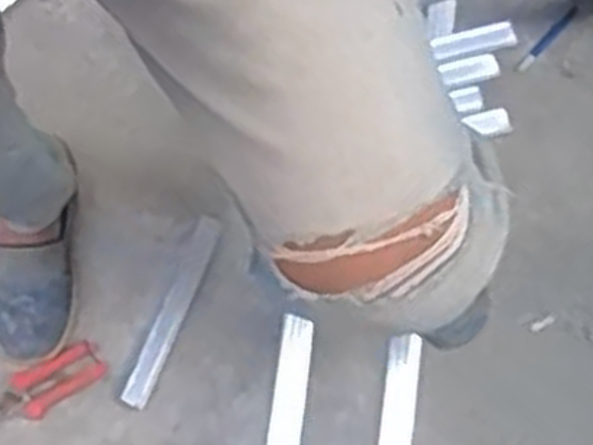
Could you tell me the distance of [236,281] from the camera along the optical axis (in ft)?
4.11

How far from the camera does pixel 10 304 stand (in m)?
1.22

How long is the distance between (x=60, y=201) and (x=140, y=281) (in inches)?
4.96

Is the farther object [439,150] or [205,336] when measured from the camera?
[205,336]

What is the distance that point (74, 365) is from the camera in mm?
1219

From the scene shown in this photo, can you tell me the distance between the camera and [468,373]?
1.32 m

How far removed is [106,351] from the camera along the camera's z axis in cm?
122.5

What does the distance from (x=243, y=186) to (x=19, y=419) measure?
0.76m

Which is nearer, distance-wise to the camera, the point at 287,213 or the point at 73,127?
the point at 287,213

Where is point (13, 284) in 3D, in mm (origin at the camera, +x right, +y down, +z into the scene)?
(-312, 68, 1229)

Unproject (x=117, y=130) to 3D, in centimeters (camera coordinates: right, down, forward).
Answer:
(-21.0, -10.8, 131.4)

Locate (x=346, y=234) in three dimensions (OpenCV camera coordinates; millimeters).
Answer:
(22, 5, 501)

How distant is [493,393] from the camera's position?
1317 mm

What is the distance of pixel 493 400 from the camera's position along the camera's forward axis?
1314mm

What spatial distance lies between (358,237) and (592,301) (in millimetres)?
916

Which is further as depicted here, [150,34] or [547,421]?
[547,421]

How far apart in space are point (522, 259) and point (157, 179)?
44.2cm

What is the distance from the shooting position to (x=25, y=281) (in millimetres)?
1231

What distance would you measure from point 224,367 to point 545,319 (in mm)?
388

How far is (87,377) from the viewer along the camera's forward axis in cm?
121.6

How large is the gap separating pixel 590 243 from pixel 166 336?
0.52 m

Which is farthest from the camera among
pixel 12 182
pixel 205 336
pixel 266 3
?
pixel 205 336

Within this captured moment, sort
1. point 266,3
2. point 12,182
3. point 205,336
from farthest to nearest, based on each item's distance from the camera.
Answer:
point 205,336
point 12,182
point 266,3
